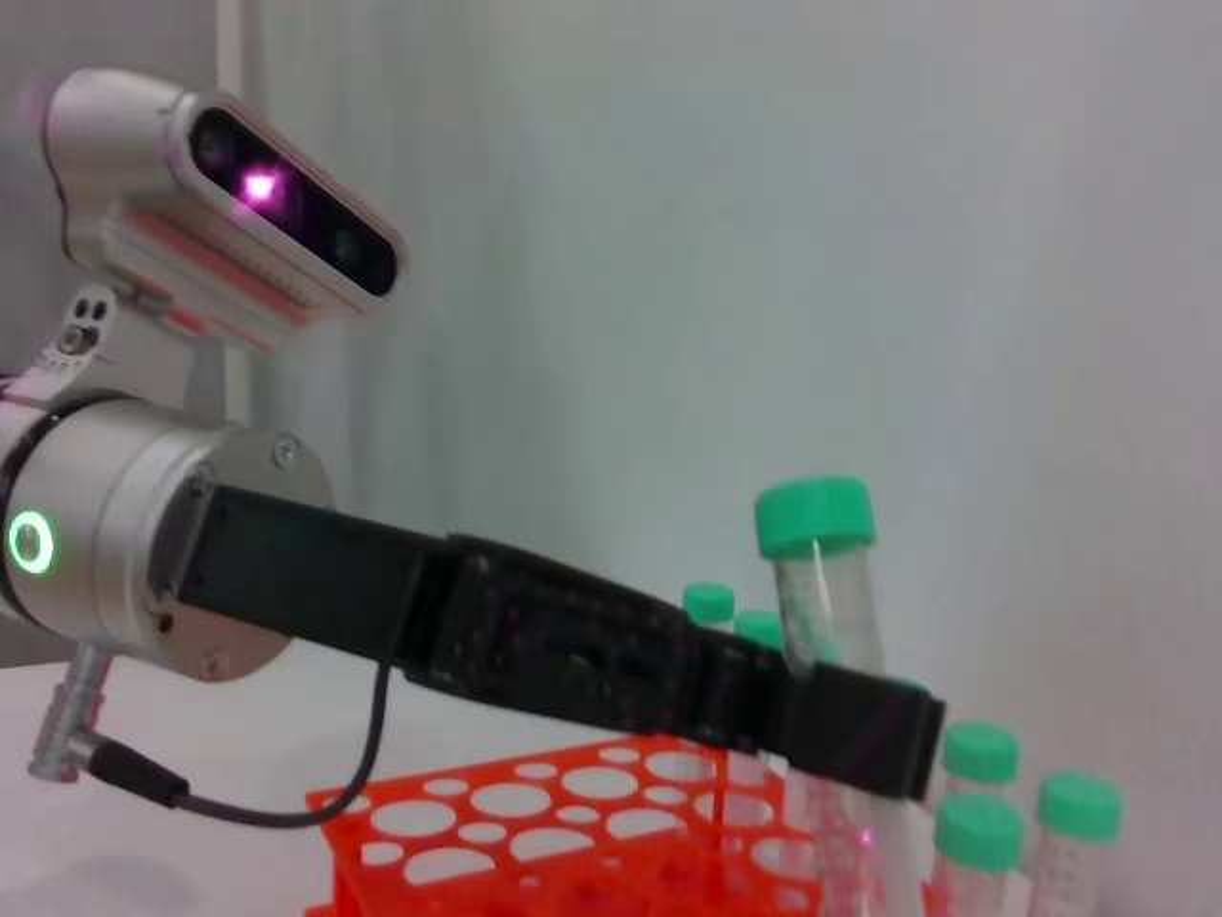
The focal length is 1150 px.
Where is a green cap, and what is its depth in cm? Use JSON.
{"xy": [1079, 803], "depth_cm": 31.4}
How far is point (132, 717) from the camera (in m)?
0.621
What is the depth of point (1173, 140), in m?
0.446
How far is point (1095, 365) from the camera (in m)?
0.479
